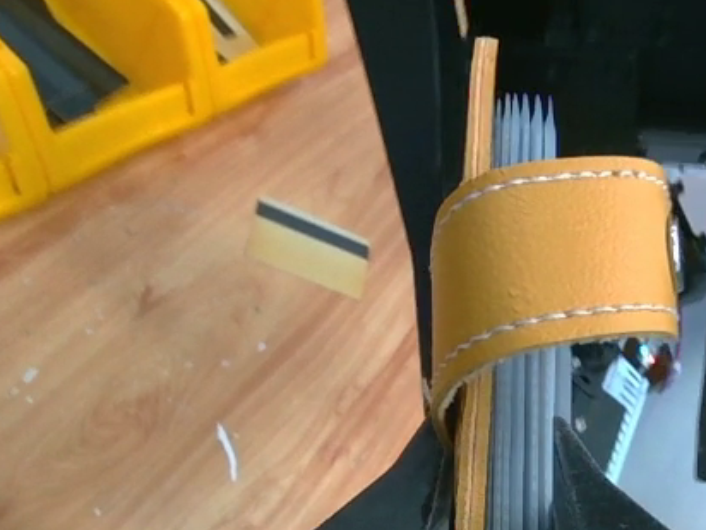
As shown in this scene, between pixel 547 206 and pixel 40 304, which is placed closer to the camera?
pixel 547 206

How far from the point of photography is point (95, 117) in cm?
45.7

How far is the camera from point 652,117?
170 mm

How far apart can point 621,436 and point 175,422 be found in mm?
355

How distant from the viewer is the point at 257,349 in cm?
48.0

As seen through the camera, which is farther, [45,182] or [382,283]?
[382,283]

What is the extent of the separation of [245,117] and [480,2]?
0.414m

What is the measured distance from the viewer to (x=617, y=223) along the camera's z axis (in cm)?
8.1

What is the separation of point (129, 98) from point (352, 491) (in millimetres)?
286

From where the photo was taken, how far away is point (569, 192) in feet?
0.270

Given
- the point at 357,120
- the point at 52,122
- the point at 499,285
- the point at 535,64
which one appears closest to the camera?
the point at 499,285

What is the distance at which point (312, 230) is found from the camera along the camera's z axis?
547 millimetres

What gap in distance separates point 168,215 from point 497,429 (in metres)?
0.435

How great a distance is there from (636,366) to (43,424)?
0.471m

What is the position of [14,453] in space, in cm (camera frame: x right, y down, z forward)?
(-16.1, 9.3, 39.3)

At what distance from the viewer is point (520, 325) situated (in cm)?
7.9

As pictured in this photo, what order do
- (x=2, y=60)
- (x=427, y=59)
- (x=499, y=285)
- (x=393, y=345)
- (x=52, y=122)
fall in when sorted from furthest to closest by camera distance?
(x=393, y=345) → (x=52, y=122) → (x=2, y=60) → (x=427, y=59) → (x=499, y=285)

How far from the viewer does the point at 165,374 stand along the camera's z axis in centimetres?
44.6

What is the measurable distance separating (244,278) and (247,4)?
0.729 ft

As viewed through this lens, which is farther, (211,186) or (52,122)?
(211,186)

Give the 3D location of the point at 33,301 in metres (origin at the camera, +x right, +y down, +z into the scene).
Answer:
(-0.166, 0.021, 0.437)

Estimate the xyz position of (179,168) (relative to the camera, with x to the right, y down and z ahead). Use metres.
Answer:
(-0.109, -0.061, 0.521)

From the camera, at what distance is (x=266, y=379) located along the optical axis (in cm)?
47.1
